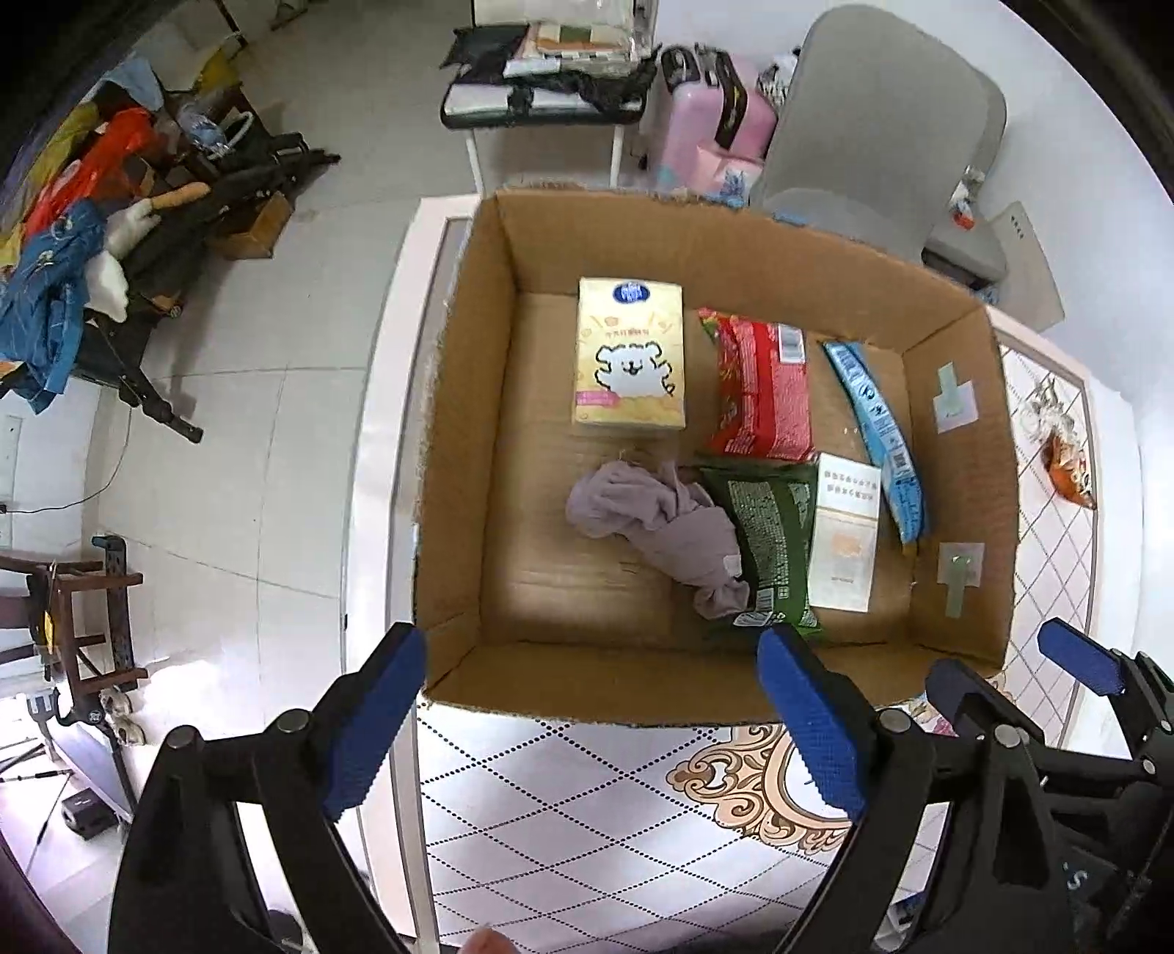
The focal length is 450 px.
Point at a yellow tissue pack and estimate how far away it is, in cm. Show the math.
Pixel: (629, 346)
Edge pixels: (576, 350), (683, 355)
Apparent span = sqrt((683 - 576)^2 + (355 - 350)^2) = 107 px
Real span: about 6.1 cm
Depth = focal length * real span / apparent span = 450 * 6.1 / 107 = 25.7 cm
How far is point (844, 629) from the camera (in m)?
0.272
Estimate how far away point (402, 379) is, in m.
0.296
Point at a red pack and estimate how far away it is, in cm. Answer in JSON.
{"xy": [764, 359], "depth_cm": 26.3}
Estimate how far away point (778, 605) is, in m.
0.227
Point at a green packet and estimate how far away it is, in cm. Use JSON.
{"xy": [768, 501], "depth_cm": 25.0}
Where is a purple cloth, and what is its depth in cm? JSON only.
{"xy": [666, 518], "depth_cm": 24.0}
